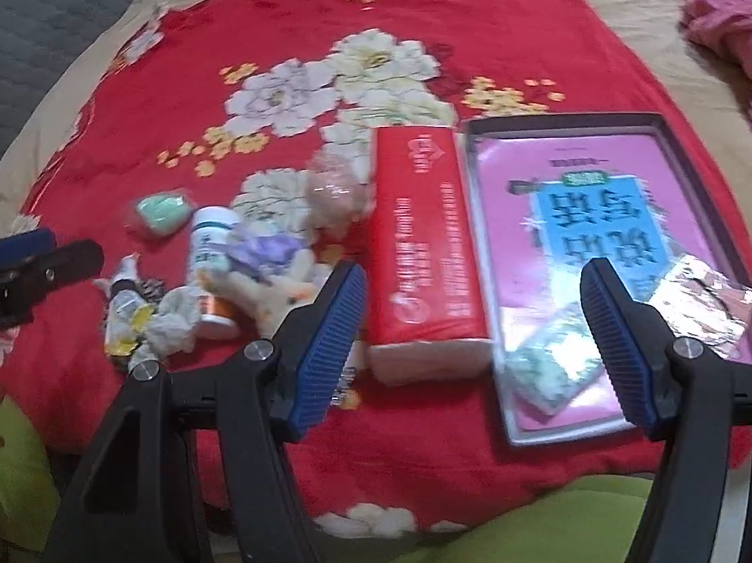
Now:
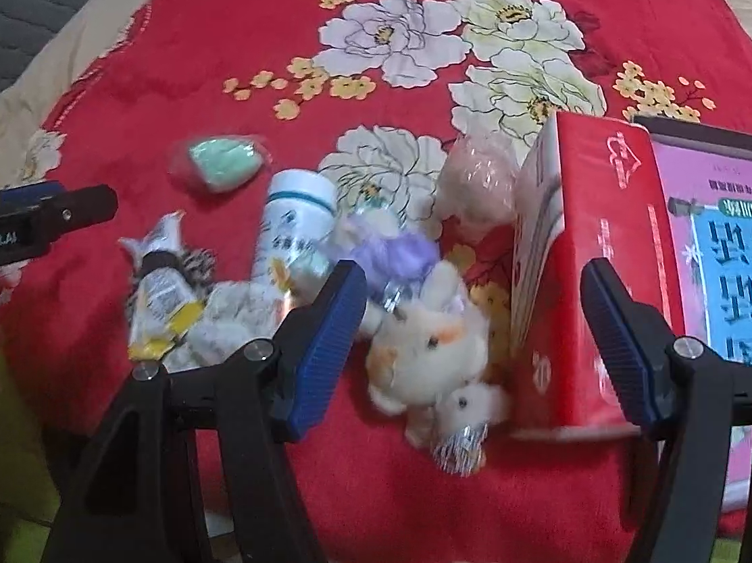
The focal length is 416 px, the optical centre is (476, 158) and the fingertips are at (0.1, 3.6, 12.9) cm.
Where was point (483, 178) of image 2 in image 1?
[331, 189]
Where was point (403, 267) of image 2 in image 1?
[272, 254]
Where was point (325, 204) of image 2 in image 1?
[231, 228]
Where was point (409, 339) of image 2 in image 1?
[276, 299]
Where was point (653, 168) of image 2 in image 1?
[451, 156]
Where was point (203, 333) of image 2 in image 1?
[153, 324]
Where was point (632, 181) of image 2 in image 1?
[433, 168]
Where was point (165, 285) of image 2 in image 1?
[126, 300]
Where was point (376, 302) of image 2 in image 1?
[255, 279]
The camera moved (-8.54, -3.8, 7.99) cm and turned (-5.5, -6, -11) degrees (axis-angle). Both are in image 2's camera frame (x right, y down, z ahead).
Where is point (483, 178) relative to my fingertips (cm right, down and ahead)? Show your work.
Match in image 1: (331, 189)
Lens distortion: too large to triangulate
Estimated depth: about 23.9 cm
Right of the camera = (x - centre x) * depth / focal length = (483 - 476) * 23.9 / 416 = 0.4 cm
Down from the camera = (y - centre y) * depth / focal length = (178 - 158) * 23.9 / 416 = 1.1 cm
Offset = (right, down, depth) - fingertips = (0.4, 1.1, 23.9) - (0.1, 3.6, 12.9) = (0.3, -2.5, 11.0) cm
Is that point where the fingertips would close? no
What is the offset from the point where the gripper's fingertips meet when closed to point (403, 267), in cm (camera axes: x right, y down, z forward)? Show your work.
Match in image 1: (272, 254)
Lens distortion: large, but it has little effect on this depth
Without the rotation = (272, 254) rotated by (5.5, 6, 11) degrees = (316, 176)
Parallax in y = 176 - 267 = -91 px
Pixels from centre = 176 - 158 = 18 px
Depth = (focal length * move down - pixels from centre * move ahead) / parallax = (416 * (-3.8) - 18 * 7.99) / (-91) = (-1580.8 - 143.82) / (-91) = -1724.62 / (-91) = 19.0 cm
Right of the camera: about -3.5 cm
Down from the camera: about 5.2 cm
Offset = (right, down, depth) - fingertips = (-3.5, 5.2, 19.0) - (0.1, 3.6, 12.9) = (-3.6, 1.6, 6.1) cm
Is that point where the fingertips would close? no
